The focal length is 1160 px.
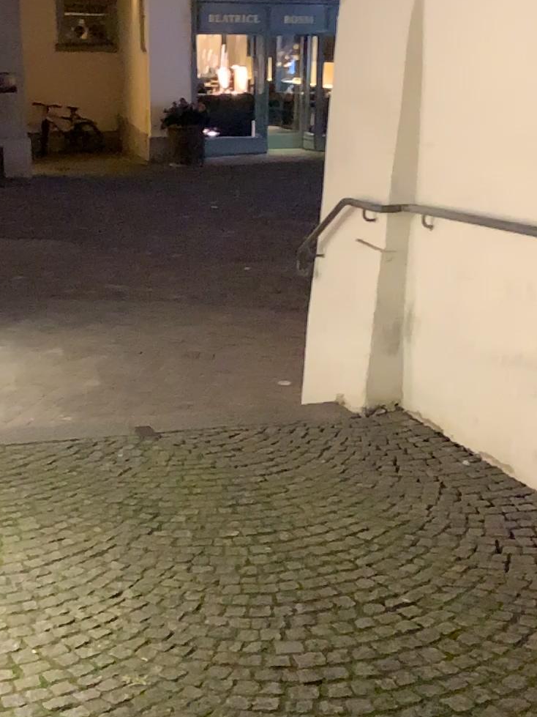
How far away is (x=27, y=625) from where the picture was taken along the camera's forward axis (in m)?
2.90

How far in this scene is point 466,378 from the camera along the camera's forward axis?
4.31m

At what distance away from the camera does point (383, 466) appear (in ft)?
13.6

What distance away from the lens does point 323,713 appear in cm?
248

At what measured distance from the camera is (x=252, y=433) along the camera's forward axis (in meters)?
4.57

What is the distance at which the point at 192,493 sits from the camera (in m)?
3.88

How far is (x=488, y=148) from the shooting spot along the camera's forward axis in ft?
13.3

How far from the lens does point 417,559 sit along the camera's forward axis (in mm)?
3312

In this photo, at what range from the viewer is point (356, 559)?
3.32 meters
